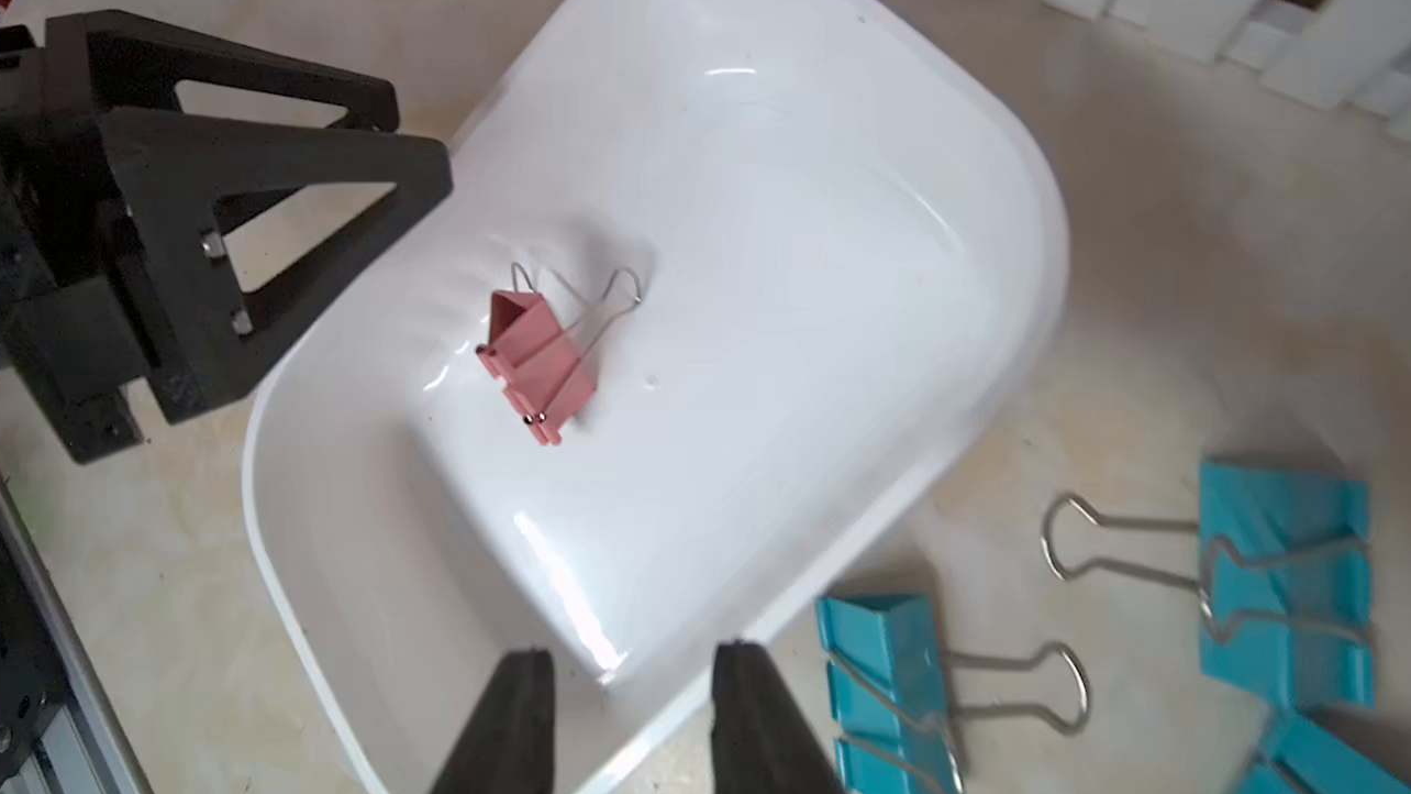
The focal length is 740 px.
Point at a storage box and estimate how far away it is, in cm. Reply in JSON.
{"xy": [796, 116], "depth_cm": 25.9}
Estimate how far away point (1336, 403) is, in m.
0.194
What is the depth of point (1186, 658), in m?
0.197
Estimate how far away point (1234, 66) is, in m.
0.215
